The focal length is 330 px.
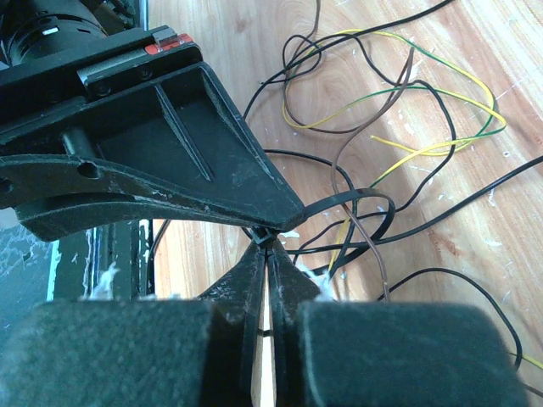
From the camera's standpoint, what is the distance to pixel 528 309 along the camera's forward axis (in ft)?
0.505

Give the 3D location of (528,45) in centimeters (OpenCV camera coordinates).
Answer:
(15.2, -9.2, 19.2)

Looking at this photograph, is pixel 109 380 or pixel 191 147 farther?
pixel 191 147

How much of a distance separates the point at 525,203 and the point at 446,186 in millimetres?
37

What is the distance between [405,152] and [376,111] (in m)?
0.038

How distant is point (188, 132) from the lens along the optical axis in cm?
13.7

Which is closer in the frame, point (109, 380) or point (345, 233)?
point (109, 380)

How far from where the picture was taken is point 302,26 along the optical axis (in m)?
0.279

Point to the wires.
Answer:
(402, 88)

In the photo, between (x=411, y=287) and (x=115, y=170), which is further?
(x=411, y=287)

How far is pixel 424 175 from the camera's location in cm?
19.5

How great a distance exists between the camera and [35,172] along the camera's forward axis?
0.116 m

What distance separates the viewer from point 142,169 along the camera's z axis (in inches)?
5.07

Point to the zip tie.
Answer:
(361,197)

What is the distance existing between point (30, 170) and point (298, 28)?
0.242 metres

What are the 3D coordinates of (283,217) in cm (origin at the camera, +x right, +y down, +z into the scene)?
(0.5, 0.6, 12.1)

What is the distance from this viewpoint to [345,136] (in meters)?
0.227

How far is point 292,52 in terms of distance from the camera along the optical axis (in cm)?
27.5
